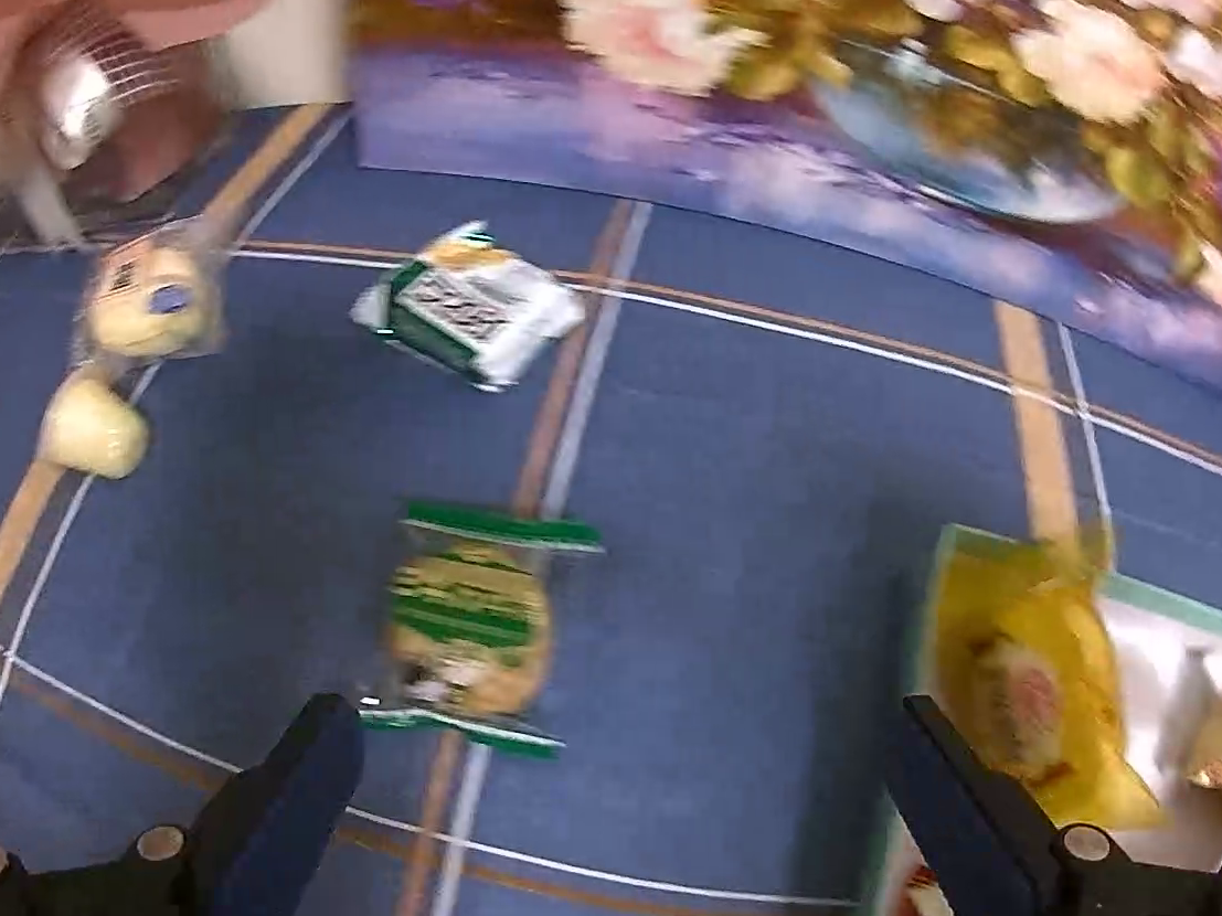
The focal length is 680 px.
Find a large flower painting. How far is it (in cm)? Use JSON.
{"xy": [1095, 43], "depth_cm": 18.9}
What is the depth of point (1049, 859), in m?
0.064
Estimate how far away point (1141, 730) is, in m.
0.202
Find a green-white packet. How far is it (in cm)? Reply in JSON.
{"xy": [469, 621], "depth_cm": 19.2}
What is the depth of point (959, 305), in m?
0.303
